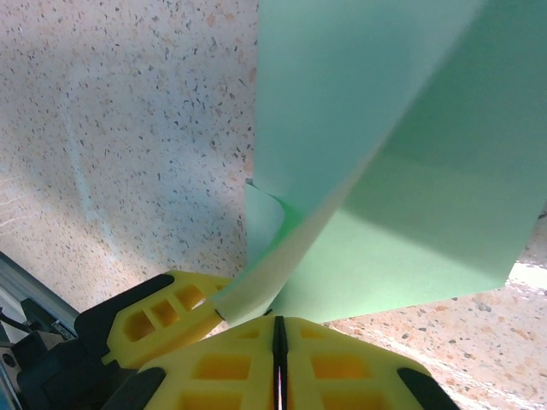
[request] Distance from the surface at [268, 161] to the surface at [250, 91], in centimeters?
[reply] 2.7
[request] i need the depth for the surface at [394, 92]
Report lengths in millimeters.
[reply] 97
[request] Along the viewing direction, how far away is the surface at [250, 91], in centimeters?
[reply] 12.6
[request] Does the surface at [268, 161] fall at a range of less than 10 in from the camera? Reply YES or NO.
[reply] YES
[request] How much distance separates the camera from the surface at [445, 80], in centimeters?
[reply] 8.9
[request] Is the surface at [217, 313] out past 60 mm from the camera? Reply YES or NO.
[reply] YES
